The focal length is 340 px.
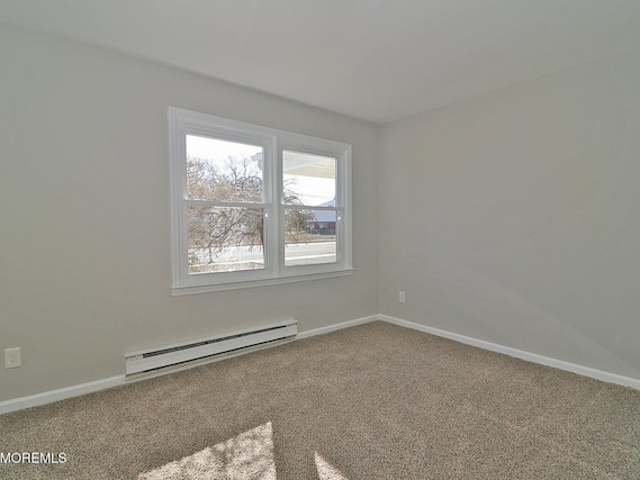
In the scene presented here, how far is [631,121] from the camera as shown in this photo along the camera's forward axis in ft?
8.10

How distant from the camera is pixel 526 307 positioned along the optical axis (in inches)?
119

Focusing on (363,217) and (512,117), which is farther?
(363,217)

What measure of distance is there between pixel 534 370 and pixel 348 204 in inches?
93.4

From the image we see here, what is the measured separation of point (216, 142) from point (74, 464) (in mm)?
2410

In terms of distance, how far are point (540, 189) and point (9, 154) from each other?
3927 mm

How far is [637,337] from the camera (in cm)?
249

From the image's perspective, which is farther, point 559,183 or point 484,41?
point 559,183

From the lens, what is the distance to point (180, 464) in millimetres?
1665

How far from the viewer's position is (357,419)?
81.2 inches

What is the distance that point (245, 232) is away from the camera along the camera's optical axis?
3.18 metres

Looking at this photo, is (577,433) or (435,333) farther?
(435,333)

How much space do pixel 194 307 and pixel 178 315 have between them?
0.45 ft

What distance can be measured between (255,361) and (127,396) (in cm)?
99

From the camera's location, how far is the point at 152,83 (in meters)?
2.60

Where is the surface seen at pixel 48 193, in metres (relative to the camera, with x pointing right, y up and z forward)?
(-1.82, 0.31, 2.24)

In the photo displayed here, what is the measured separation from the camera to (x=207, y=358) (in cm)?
288

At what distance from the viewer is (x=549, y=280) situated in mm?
2891

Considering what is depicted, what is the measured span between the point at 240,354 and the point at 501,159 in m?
3.00

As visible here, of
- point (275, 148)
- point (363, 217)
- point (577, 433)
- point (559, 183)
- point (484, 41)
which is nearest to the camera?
point (577, 433)

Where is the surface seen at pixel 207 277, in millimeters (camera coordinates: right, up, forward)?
(-977, -323, 2919)

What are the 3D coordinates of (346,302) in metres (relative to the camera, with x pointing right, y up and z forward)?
(0.31, -0.74, 3.98)

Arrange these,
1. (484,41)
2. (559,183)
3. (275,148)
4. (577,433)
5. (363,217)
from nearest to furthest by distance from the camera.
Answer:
1. (577,433)
2. (484,41)
3. (559,183)
4. (275,148)
5. (363,217)
